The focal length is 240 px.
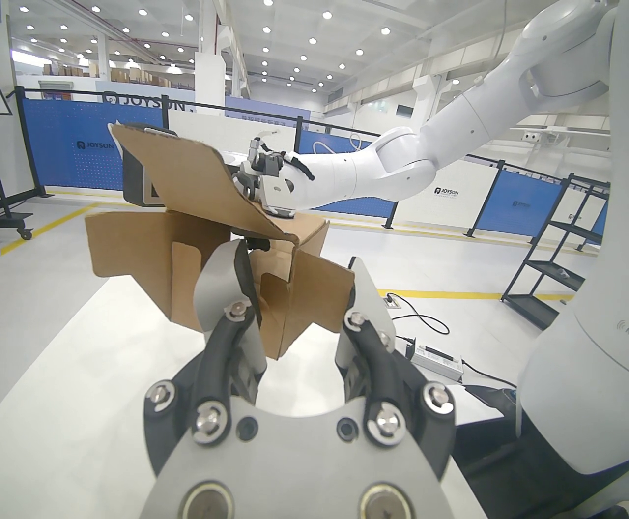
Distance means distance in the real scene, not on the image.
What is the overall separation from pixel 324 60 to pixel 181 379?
761.5 cm

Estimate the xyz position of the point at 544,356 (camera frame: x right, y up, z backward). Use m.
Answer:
(0.369, -0.140, -0.327)

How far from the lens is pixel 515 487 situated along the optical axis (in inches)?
18.59

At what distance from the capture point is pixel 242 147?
2.698 meters

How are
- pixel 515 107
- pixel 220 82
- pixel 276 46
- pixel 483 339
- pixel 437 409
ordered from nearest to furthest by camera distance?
pixel 437 409 → pixel 515 107 → pixel 483 339 → pixel 220 82 → pixel 276 46

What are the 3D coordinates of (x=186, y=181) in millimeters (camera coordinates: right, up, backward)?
(-48, 34, -97)

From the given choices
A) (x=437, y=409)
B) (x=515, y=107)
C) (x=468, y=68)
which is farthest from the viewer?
(x=468, y=68)

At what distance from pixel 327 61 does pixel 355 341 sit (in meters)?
7.602

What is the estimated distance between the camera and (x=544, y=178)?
341.4 cm

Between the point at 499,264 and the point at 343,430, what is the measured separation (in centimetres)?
360.8

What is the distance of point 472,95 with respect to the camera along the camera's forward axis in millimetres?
333

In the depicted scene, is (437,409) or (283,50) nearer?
(437,409)

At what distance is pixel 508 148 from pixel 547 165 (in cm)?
81.2

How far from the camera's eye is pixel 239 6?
4.207 metres

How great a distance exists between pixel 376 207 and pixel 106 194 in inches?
137.94

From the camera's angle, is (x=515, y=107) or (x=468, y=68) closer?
(x=515, y=107)

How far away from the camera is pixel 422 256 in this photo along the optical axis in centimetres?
265.8

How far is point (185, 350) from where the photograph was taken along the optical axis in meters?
0.390

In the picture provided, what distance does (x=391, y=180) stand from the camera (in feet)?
1.305

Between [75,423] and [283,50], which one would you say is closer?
[75,423]

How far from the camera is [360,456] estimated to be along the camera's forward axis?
5.2cm

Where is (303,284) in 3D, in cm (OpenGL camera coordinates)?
(0.2, -1.0, -12.0)

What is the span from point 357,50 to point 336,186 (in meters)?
7.026
